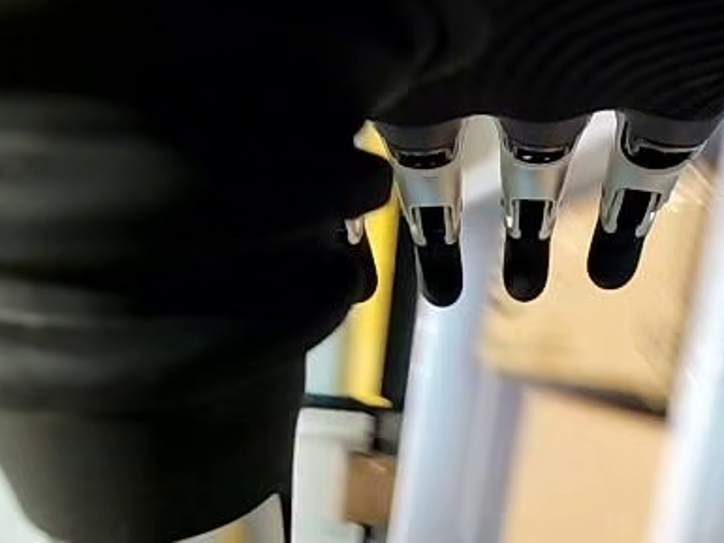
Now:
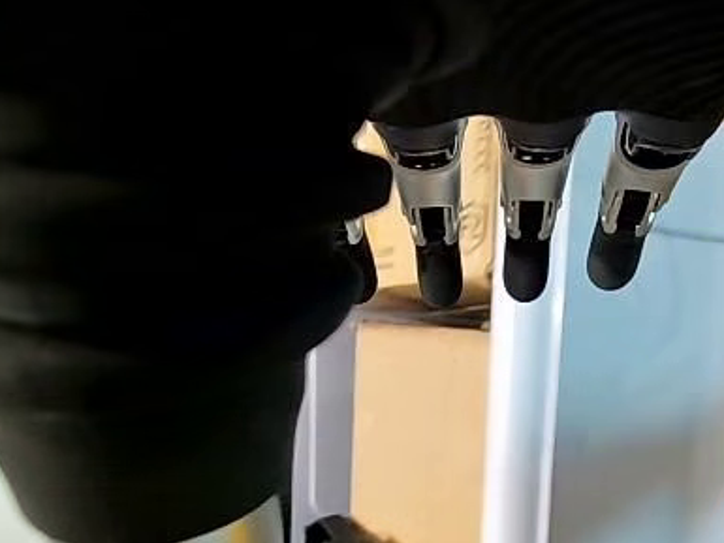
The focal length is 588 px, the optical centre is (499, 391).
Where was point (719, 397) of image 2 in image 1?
out of view
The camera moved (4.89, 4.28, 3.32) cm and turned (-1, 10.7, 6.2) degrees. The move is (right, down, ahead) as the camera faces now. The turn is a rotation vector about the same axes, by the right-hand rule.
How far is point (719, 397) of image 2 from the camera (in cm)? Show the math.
Match in image 1: out of view, so can't triangulate
Estimated depth ~ 41.0 cm
